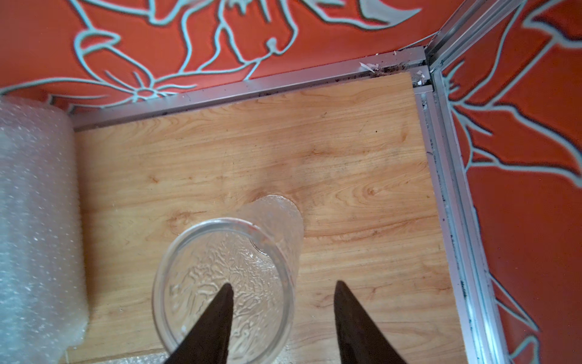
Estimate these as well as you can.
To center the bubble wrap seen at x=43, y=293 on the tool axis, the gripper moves 285 millimetres left and 134 millimetres down.
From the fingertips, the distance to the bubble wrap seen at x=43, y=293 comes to 328 millimetres.
